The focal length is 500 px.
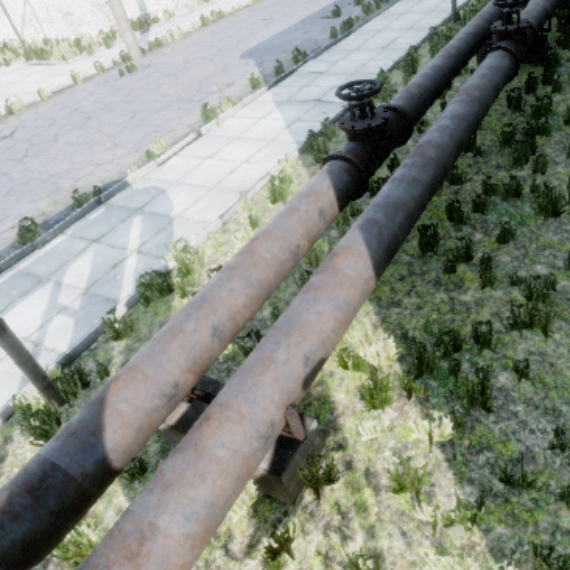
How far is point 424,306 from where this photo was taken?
19.4ft

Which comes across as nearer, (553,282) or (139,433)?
(139,433)

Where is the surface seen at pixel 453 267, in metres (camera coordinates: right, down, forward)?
(2.17, -0.24, 6.12)

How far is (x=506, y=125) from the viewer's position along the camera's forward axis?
8.74 meters

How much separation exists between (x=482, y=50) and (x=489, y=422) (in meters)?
9.94

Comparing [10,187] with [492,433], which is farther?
[10,187]

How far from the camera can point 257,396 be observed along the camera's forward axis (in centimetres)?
399

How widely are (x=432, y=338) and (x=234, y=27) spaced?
63.2 feet

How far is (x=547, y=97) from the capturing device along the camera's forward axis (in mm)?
8487

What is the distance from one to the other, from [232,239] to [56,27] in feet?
74.9

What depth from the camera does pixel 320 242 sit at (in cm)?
713

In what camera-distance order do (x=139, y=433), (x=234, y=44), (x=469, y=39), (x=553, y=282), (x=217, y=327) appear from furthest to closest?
1. (x=234, y=44)
2. (x=469, y=39)
3. (x=553, y=282)
4. (x=217, y=327)
5. (x=139, y=433)

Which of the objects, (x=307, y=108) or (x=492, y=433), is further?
(x=307, y=108)

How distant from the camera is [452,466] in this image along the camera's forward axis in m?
4.43

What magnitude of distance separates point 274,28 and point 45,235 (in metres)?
13.6

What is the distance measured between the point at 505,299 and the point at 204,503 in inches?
155

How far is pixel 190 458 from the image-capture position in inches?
146

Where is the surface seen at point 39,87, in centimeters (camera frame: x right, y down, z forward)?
(-809, -670, 1727)

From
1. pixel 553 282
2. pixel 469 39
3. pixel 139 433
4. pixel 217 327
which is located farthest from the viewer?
pixel 469 39

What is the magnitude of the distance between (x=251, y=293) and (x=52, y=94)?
53.3 ft

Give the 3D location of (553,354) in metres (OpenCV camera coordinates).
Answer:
(2.79, 0.71, 4.94)

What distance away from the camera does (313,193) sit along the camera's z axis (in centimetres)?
601

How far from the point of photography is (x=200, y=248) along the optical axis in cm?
811
